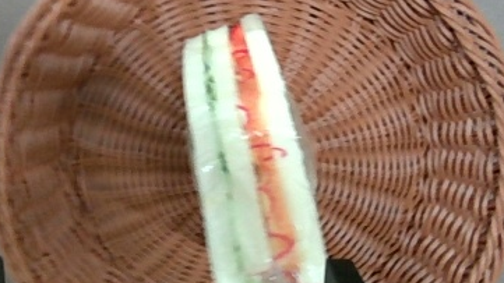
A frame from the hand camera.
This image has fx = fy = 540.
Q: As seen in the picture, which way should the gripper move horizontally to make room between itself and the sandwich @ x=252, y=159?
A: Left.
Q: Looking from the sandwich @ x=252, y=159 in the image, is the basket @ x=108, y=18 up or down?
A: Up.
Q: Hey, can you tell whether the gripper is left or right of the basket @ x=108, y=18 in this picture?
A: Right.
